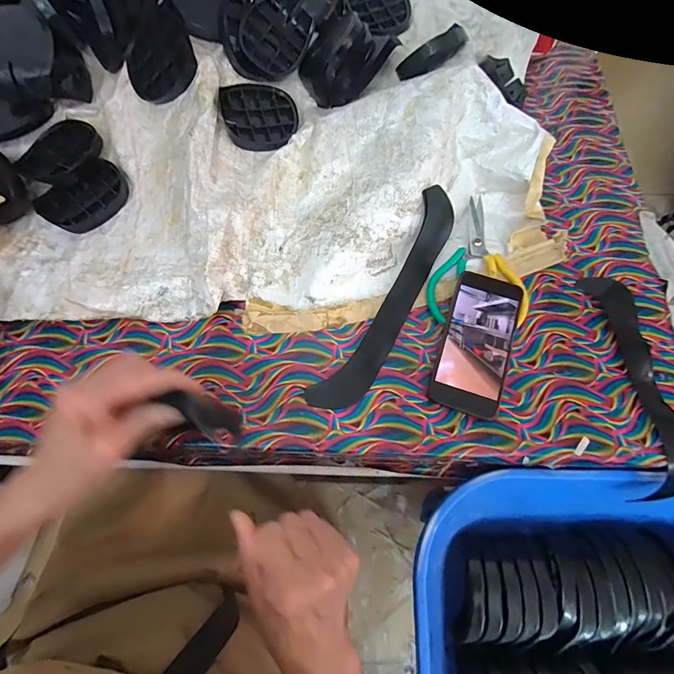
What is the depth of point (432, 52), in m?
0.456
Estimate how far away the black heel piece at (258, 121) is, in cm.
51.4
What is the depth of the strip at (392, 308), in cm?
43.1
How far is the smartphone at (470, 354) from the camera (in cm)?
42.5
